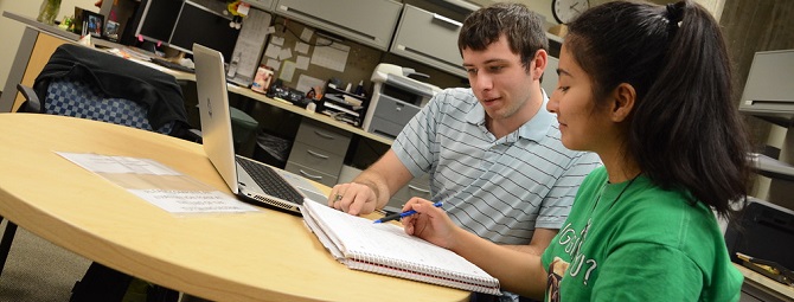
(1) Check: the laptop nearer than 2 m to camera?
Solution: yes
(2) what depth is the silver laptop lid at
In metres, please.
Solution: 1.73 m
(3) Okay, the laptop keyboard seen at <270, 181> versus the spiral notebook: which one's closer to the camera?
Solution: the spiral notebook
